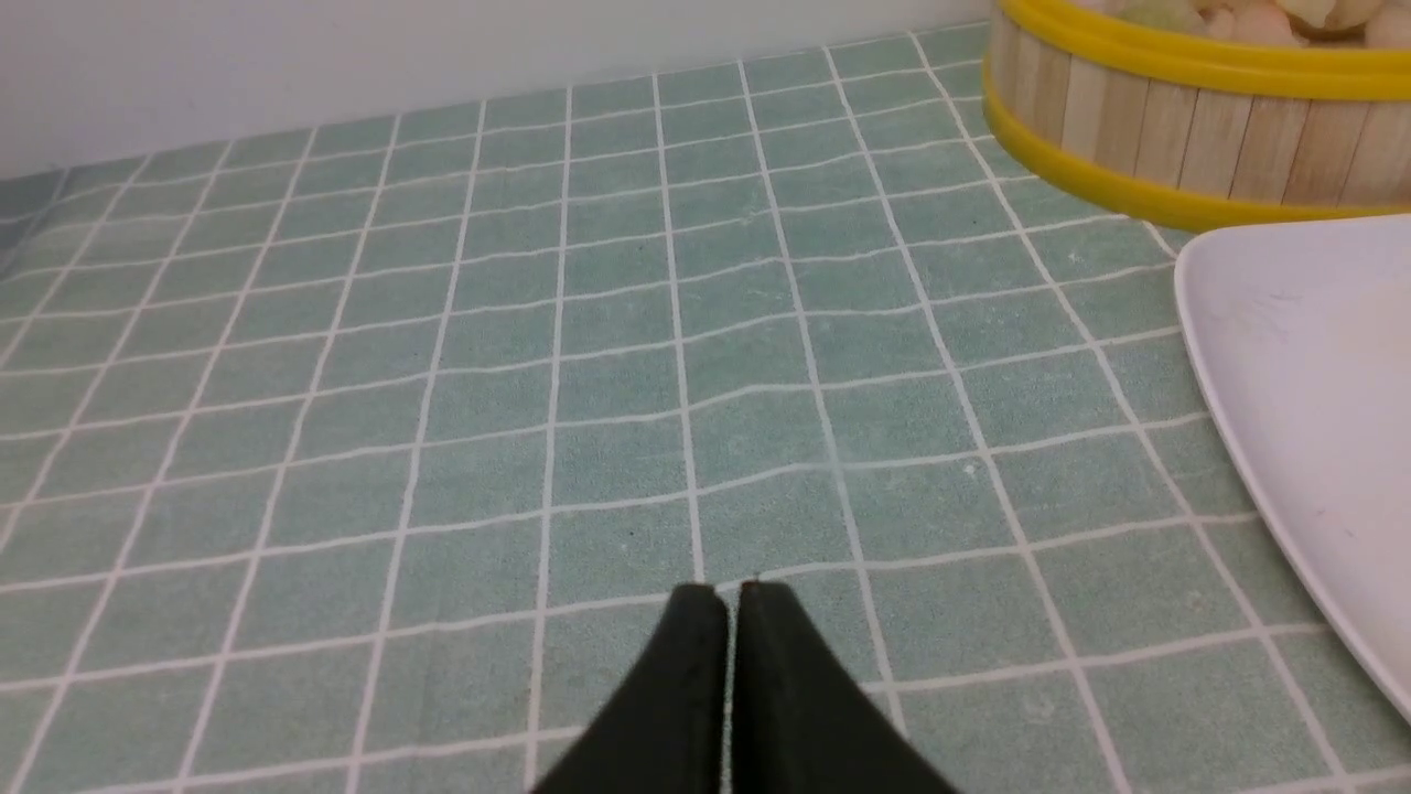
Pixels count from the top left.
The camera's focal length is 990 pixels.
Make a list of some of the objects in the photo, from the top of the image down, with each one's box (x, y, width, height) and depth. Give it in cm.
yellow wooden basket: [983, 0, 428, 230]; 37.3 cm
white plate: [1175, 215, 236, 506]; 32.8 cm

